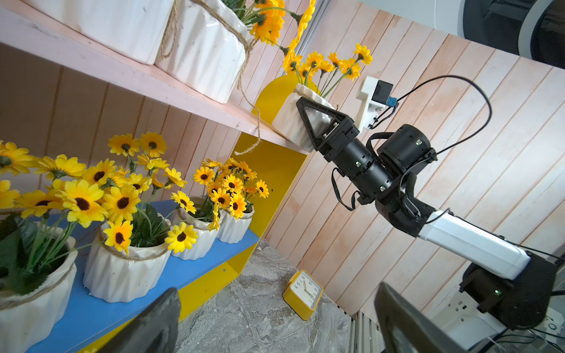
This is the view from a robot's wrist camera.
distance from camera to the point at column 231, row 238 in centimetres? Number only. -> 45.1
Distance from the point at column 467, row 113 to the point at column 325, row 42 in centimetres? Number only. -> 53.9
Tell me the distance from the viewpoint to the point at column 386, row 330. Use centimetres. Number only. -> 8.6
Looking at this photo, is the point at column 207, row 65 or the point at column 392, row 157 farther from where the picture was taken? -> point at column 392, row 157
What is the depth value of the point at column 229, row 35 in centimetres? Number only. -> 20.3
